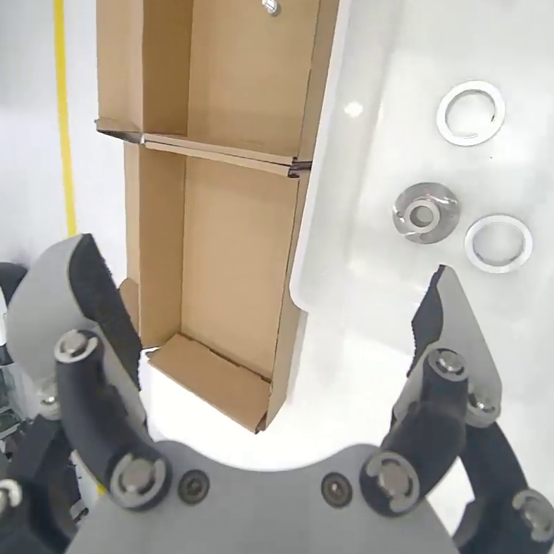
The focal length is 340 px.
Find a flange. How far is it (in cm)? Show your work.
Pixel: (424, 215)
Edges: (426, 182), (426, 243)
Apparent size = 243 - 182 = 61 px
Physical size ≈ 5.4 cm
Depth = focal length · physical size / apparent size = 340 · 5.4 / 61 = 30.1 cm
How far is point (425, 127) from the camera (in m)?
0.292
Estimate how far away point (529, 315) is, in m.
0.280
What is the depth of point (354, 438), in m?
0.408
